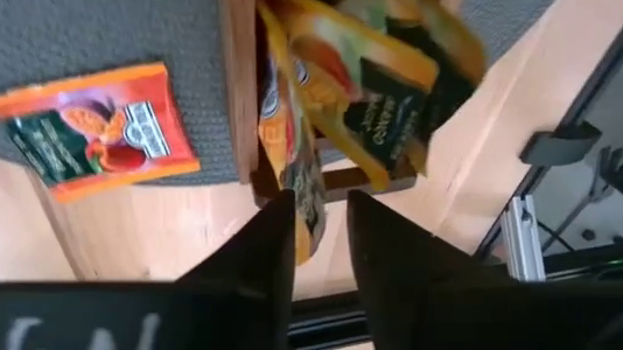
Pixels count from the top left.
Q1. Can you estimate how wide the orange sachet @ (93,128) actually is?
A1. 7.4 cm

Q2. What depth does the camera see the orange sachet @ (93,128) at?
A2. 17.6 cm

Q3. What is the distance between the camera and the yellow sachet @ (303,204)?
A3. 11.5 cm

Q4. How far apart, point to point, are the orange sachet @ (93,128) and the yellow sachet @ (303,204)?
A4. 11.7 cm

